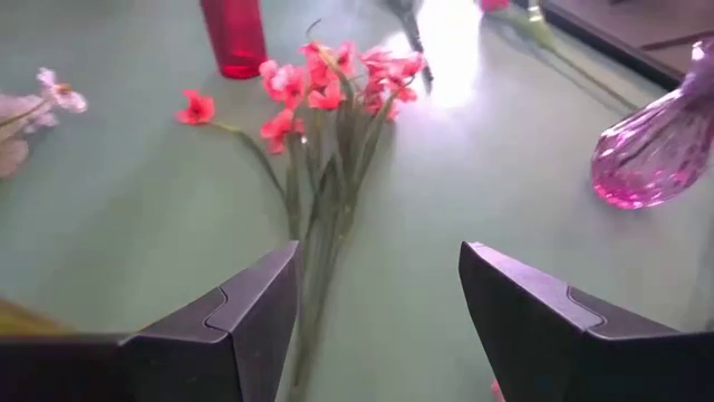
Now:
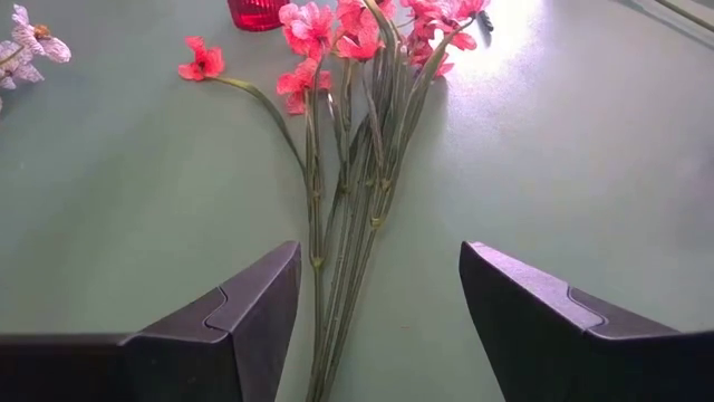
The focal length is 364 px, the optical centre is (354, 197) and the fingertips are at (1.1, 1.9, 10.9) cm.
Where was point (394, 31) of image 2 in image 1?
[353, 84]
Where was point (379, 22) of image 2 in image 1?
[341, 79]
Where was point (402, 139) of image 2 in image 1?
[361, 174]
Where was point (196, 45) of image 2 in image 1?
[192, 95]
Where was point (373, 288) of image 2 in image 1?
[342, 291]
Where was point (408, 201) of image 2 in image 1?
[368, 222]
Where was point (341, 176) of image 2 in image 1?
[314, 204]
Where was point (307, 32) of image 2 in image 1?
[284, 87]
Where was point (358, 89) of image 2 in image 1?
[326, 135]
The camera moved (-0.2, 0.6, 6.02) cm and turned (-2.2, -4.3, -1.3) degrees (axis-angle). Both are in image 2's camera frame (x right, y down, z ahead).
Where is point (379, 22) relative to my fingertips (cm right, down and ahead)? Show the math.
In image 1: (341, 79)
Lens distortion: small
Corrected for the turn = (341, 79) rotated by (2.2, 4.3, 1.3) degrees = (371, 63)
Shift in y = 63 - 22 = 41 px
Pixels from centre = 63 - 197 = -134 px
Depth = (focal length * move down - pixels from centre * move ahead) / shift = (364 * 0.6 - (-134) * 6.02) / 41 = (218.4 - (-806.68)) / 41 = 1025.08 / 41 = 25.0 cm
Right of the camera = (x - centre x) * depth / focal length = (379 - 354) * 25.0 / 364 = 1.7 cm
Down from the camera = (y - centre y) * depth / focal length = (22 - 197) * 25.0 / 364 = -12.0 cm
From the fingertips = (right, down, depth) - fingertips = (1.7, -12.0, 25.0) - (1.1, 1.9, 10.9) = (0.6, -13.9, 14.1) cm
Between the fingers? no
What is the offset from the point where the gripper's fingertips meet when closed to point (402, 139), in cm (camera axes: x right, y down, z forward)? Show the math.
In image 1: (361, 174)
Lens distortion: small
Corrected for the turn = (361, 174) rotated by (2.2, 4.3, 1.3) degrees = (389, 160)
Shift in y = 160 - 139 = 21 px
Pixels from centre = 160 - 197 = -37 px
Depth = (focal length * move down - pixels from centre * move ahead) / shift = (364 * 0.6 - (-37) * 6.02) / 21 = (218.4 - (-222.74)) / 21 = 441.14 / 21 = 21.0 cm
Right of the camera = (x - centre x) * depth / focal length = (402 - 354) * 21.0 / 364 = 2.8 cm
Down from the camera = (y - centre y) * depth / focal length = (139 - 197) * 21.0 / 364 = -3.3 cm
From the fingertips = (right, down, depth) - fingertips = (2.8, -3.3, 21.0) - (1.1, 1.9, 10.9) = (1.7, -5.2, 10.1) cm
Between the fingers? no
